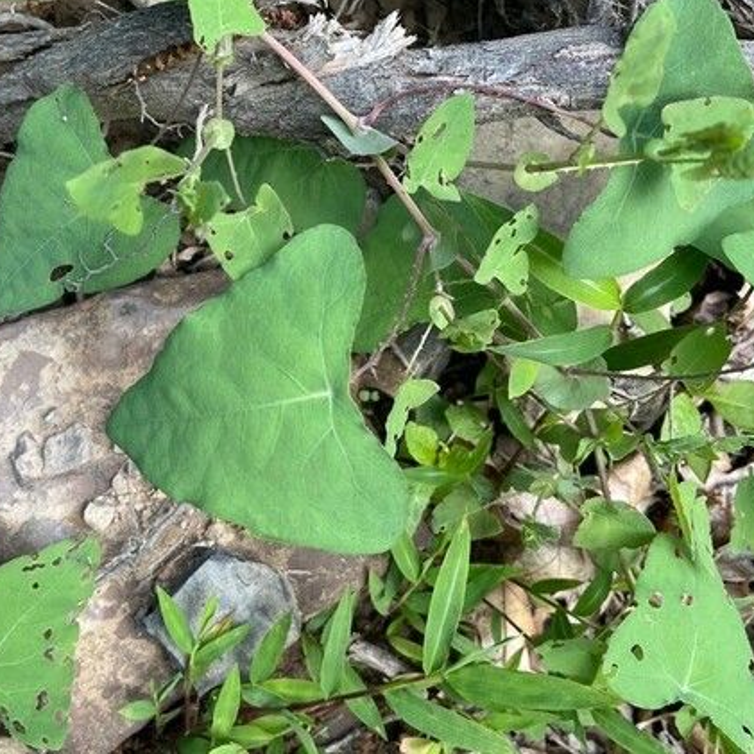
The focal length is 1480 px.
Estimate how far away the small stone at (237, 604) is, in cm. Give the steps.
Edges: (179, 664), (281, 573)
Physical size ~ 3.2 cm
Apparent size = sqrt((281 - 179)**2 + (664 - 573)**2) = 137 px
Distance from the camera = focal length * physical size / apparent size = 1480 * 3.2 / 137 = 34.6 cm
